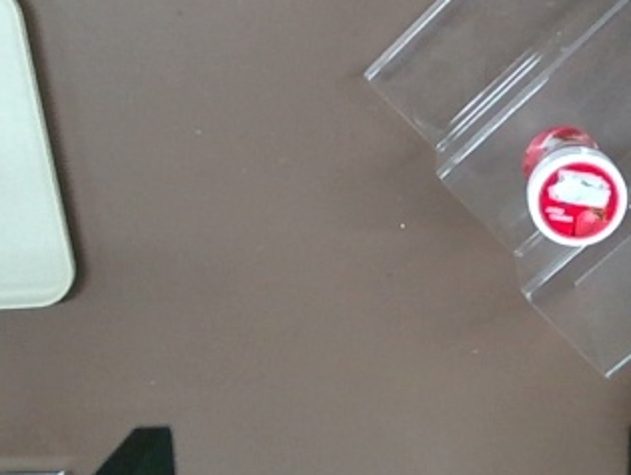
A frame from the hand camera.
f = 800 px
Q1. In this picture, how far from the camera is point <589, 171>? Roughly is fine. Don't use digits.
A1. three hundred sixty-six millimetres

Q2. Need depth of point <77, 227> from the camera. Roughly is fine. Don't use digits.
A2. six hundred fifty-nine millimetres

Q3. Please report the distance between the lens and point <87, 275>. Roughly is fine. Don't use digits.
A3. six hundred seventy-two millimetres

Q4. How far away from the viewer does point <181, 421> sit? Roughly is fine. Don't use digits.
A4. seven hundred sixteen millimetres

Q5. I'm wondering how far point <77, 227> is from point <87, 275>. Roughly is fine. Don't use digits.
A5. forty millimetres

